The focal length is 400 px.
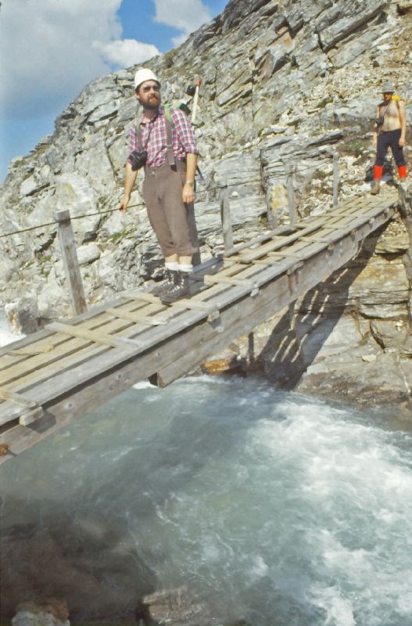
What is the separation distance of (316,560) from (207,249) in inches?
517

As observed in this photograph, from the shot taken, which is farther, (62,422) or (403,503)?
(403,503)

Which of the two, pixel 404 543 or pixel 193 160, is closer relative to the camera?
pixel 193 160

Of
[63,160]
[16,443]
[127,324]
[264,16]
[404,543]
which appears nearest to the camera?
[16,443]

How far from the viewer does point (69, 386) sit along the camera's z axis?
157 inches

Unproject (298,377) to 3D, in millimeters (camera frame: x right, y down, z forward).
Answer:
(2886, 2018, 12672)

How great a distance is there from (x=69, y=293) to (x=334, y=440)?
7220 millimetres

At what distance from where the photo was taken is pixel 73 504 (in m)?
8.06

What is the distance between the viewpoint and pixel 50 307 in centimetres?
2616

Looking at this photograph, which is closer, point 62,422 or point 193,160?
point 62,422

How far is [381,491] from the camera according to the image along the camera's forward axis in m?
8.16

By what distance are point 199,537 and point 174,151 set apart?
6.42 meters

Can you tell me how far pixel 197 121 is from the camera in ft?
93.2

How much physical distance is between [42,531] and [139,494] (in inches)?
78.0

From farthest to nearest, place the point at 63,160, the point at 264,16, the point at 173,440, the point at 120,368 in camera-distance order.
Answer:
the point at 63,160 → the point at 264,16 → the point at 173,440 → the point at 120,368

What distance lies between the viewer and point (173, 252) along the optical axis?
5.98 m

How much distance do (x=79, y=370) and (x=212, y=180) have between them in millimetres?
16595

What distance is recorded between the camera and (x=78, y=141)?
117 ft

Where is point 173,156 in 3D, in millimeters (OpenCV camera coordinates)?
(-429, -2088, 5422)

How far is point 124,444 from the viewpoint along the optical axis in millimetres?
10117

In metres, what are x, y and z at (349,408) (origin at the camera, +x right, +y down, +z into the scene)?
(3.99, 2.66, 11.24)

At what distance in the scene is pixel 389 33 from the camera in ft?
63.8

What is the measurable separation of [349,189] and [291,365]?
7.49 m
